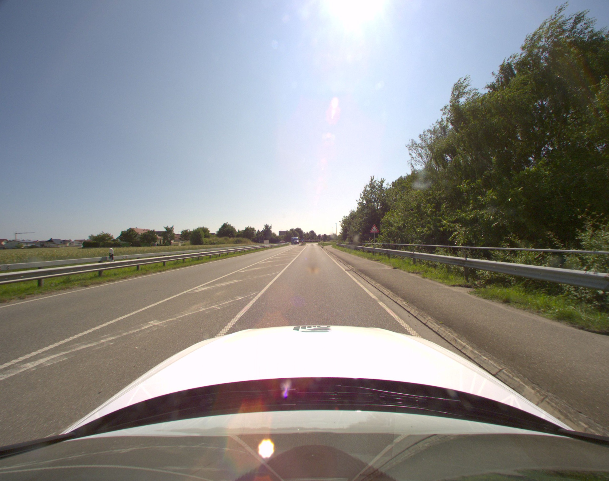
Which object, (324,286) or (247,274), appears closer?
(324,286)

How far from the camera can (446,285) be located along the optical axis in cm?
708

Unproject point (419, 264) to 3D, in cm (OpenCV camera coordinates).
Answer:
(596, 136, 1221)

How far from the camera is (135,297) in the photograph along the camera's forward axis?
20.7 feet

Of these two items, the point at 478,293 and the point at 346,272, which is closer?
the point at 478,293

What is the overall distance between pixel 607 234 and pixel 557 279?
132 cm

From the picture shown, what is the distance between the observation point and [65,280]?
825cm

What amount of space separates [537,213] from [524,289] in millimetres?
4127

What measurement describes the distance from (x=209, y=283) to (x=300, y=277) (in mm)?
3496

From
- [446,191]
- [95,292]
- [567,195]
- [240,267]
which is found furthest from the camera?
[446,191]

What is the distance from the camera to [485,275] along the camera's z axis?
292 inches

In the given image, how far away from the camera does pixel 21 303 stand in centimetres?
573

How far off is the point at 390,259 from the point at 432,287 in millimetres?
7489

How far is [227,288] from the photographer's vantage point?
24.4 feet

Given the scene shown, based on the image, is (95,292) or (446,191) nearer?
(95,292)

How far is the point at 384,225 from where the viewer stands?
22.3 metres

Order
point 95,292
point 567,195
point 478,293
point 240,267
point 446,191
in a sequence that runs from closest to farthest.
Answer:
point 478,293, point 95,292, point 567,195, point 240,267, point 446,191

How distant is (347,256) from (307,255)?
14.4 ft

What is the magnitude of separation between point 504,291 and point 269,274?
27.1 feet

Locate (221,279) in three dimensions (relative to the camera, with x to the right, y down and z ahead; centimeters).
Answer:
(-354, 161, 925)

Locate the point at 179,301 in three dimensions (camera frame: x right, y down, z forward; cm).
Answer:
(-335, 159, 592)

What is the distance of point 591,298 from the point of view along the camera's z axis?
15.5ft

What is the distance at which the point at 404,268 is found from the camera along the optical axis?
35.3 ft
